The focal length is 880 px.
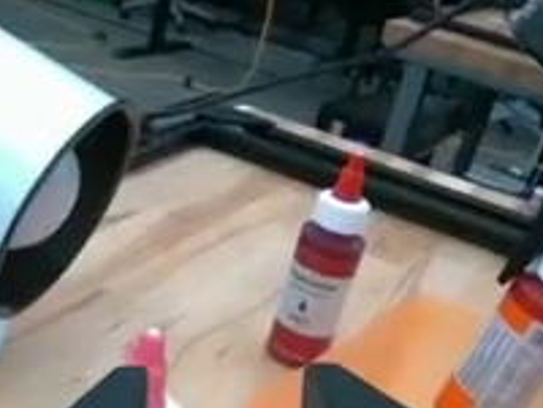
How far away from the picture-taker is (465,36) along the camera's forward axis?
2147mm

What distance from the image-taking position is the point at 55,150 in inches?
13.03

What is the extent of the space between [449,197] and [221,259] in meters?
0.295

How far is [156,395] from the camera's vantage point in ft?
0.785

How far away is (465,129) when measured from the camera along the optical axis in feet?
9.332

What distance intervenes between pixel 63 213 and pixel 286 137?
19.66 inches

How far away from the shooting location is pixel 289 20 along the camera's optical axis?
4.443 meters

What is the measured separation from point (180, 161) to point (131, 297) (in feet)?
0.892

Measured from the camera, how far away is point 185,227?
639 millimetres

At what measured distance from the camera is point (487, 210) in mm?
805

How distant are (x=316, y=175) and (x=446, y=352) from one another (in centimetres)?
38.4

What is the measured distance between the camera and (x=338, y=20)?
4.357 meters

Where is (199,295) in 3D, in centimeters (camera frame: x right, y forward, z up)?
(-4.6, 54.0, -5.6)

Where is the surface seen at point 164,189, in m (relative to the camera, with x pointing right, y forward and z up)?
(-0.087, 0.700, 0.011)

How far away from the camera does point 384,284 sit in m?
0.637

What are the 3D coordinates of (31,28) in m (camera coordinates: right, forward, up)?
(-1.156, 4.143, 0.837)
